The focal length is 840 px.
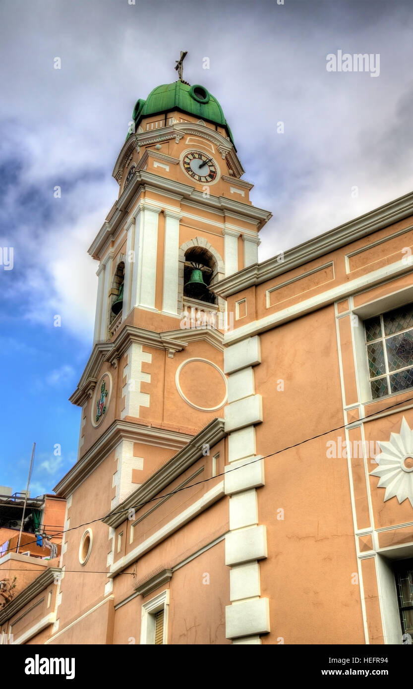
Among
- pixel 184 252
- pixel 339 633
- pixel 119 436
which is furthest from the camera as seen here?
pixel 184 252

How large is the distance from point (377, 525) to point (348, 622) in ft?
3.76

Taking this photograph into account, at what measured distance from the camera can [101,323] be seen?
24.4 metres

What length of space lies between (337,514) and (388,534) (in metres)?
0.78

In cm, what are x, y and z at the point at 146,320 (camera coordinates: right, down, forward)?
(-153, -61, 2147)

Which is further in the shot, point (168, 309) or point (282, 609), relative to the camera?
point (168, 309)

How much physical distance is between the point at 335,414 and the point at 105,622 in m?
8.03

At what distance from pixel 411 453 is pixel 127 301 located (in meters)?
13.6

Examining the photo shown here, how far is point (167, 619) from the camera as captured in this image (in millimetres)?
13633

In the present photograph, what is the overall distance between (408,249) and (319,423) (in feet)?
8.46

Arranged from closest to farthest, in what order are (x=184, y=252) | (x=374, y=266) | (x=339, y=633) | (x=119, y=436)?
(x=339, y=633), (x=374, y=266), (x=119, y=436), (x=184, y=252)

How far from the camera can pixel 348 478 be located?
1030cm

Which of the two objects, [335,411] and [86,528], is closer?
[335,411]

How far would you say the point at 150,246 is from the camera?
904 inches

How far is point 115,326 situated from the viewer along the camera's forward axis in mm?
23406

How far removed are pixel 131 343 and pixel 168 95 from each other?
10.8 metres

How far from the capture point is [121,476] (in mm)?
18625

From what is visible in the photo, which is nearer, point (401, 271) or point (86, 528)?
point (401, 271)

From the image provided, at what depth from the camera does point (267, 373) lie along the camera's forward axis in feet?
39.9

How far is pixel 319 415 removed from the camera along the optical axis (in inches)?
436

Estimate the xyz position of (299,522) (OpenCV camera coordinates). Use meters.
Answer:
(1.17, 2.24, 10.59)
